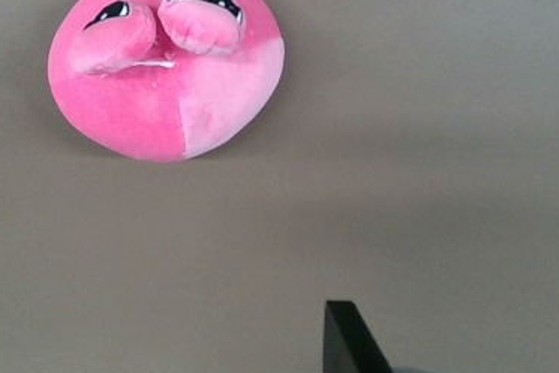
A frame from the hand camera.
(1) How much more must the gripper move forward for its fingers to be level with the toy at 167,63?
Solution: 233mm.
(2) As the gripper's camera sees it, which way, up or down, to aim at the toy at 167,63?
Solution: Up.
